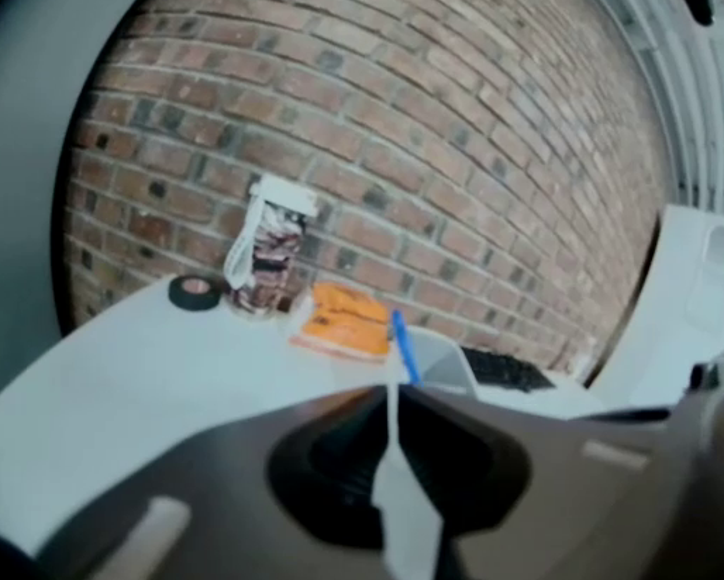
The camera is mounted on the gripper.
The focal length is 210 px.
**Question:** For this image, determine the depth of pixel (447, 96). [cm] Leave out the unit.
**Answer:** 26.9

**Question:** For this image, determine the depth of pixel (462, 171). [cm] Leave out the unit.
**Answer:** 32.3

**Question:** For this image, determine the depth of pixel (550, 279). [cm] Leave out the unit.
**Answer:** 45.4

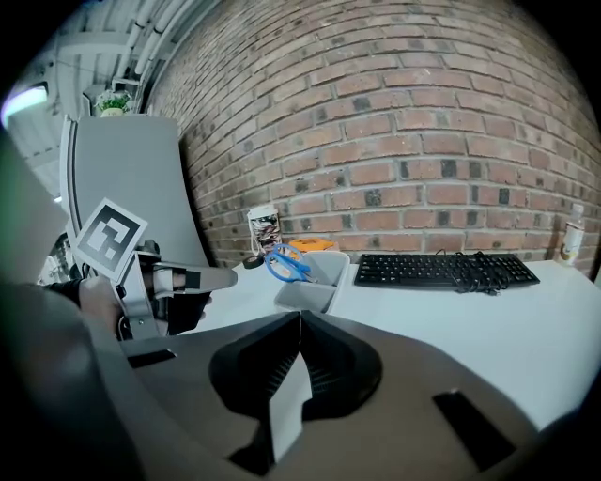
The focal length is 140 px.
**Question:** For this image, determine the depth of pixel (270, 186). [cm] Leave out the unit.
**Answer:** 43.1

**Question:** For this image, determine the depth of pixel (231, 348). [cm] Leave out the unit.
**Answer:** 5.2

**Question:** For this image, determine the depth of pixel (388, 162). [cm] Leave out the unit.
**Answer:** 27.4

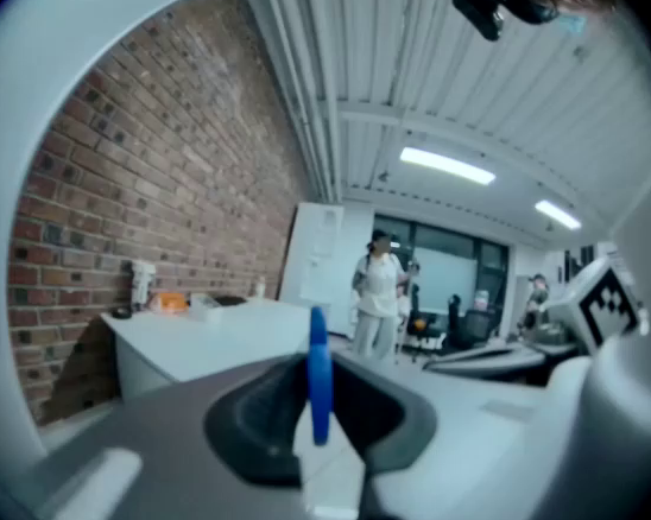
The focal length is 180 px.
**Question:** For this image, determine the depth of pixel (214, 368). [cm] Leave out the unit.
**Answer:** 35.2

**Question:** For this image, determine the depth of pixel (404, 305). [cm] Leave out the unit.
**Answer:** 274.8

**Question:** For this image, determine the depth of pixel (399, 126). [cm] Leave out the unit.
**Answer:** 158.9

